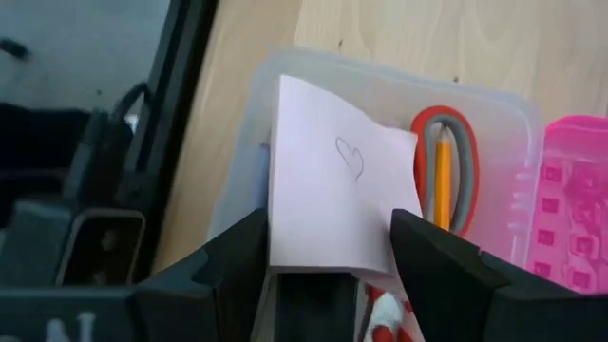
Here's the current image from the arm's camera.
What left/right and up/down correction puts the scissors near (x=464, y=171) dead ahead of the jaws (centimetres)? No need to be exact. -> right: 7 centimetres, up: 0 centimetres
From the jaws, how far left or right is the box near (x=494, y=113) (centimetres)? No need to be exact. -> right: 9 centimetres
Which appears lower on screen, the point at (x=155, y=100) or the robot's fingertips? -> the robot's fingertips
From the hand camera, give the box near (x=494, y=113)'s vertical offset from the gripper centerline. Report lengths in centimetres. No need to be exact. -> up: 3 centimetres
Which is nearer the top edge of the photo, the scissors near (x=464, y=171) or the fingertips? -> the scissors near (x=464, y=171)
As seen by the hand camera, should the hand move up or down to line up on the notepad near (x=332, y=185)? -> up
